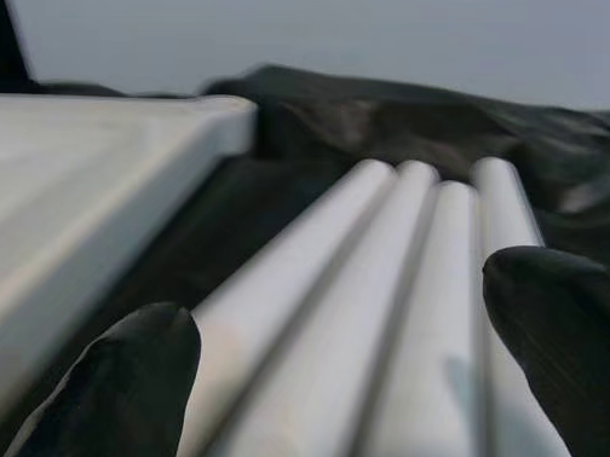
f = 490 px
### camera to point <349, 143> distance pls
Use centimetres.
37.3 cm

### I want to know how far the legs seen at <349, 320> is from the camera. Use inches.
6.5 in

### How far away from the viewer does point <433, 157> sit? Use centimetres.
36.0 cm

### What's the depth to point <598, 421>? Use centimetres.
6.9 cm

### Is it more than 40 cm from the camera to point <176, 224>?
No

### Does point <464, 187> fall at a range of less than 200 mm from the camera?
No

